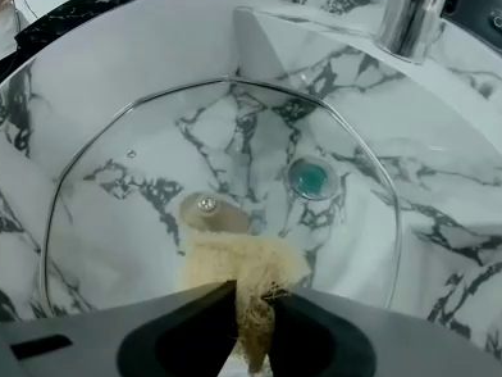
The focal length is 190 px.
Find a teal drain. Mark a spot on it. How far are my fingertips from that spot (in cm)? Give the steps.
Where the fingertips would meet: at (237, 277), depth ≈ 10.7 cm
Teal drain: at (311, 176), depth ≈ 21.7 cm
Ahead = object depth − fingertip depth = 21.7 − 10.7 = 11.0 cm
Right of the fingertips ≈ 7.9 cm
Down from the fingertips ≈ -6.5 cm
Total distance = √(ahead² + right² + down²) = √(11.0² + 7.9² + (-6.5)²) = 15.0 cm
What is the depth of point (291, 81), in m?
0.209
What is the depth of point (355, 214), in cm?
19.1
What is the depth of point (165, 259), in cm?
17.7
